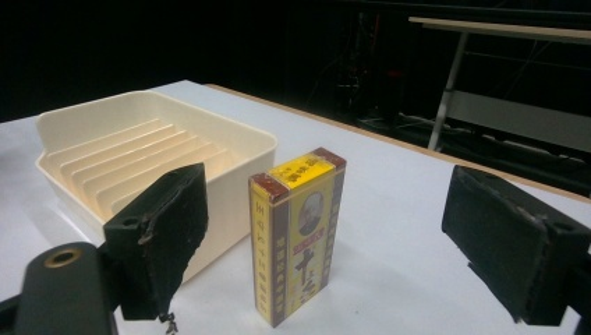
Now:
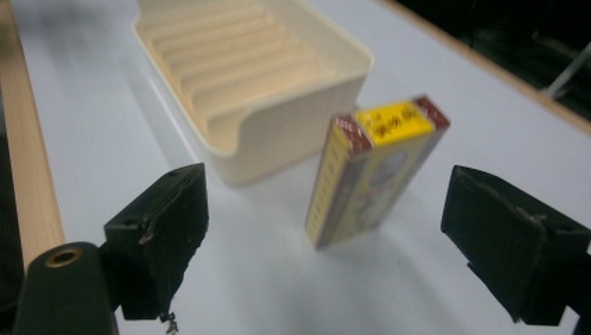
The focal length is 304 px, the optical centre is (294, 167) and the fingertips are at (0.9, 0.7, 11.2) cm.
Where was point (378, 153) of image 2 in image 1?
[294, 194]
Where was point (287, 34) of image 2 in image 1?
[198, 140]
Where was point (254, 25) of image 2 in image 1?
[166, 140]
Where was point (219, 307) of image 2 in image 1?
out of view
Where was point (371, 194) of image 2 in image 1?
[306, 244]
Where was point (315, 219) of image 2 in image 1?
[263, 291]
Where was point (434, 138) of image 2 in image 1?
[339, 176]
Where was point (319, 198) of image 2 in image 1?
[260, 264]
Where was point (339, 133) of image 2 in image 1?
[258, 188]
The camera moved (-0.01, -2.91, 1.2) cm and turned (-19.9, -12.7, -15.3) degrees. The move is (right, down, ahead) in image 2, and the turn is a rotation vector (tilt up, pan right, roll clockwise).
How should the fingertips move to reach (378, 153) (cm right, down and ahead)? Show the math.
In image 1: (294, 194)
Lens distortion: small
Without the rotation = (294, 194) rotated by (19.9, 12.7, 15.3) degrees = (371, 95)
Parallax in y = 95 - 153 = -58 px
Pixels from centre = 95 - 167 = -72 px
Depth = (focal length * move down - pixels from centre * move ahead) / parallax = (304 * (-2.91) - (-72) * 1.2) / (-58) = (-884.64 - (-86.4)) / (-58) = -798.24 / (-58) = 13.8 cm
Right of the camera = (x - centre x) * depth / focal length = (378 - 294) * 13.8 / 304 = 3.8 cm
Down from the camera = (y - centre y) * depth / focal length = (153 - 167) * 13.8 / 304 = -0.6 cm
Offset = (right, down, depth) - fingertips = (3.8, -0.6, 13.8) - (0.9, 0.7, 11.2) = (2.9, -1.3, 2.6) cm
Would the fingertips close on that exact spot? no
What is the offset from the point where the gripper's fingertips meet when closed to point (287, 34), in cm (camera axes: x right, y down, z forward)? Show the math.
In image 1: (198, 140)
Lens distortion: small
Without the rotation = (198, 140) rotated by (19.9, 12.7, 15.3) degrees = (288, 12)
Parallax in y = 12 - 34 = -22 px
Pixels from centre = 12 - 167 = -155 px
Depth = (focal length * move down - pixels from centre * move ahead) / parallax = (304 * (-2.91) - (-155) * 1.2) / (-22) = (-884.64 - (-186)) / (-22) = -698.64 / (-22) = 31.8 cm
Right of the camera = (x - centre x) * depth / focal length = (287 - 294) * 31.8 / 304 = -0.7 cm
Down from the camera = (y - centre y) * depth / focal length = (34 - 167) * 31.8 / 304 = -13.9 cm
Offset = (right, down, depth) - fingertips = (-0.7, -13.9, 31.8) - (0.9, 0.7, 11.2) = (-1.6, -14.6, 20.6) cm
Would the fingertips close on that exact spot? no
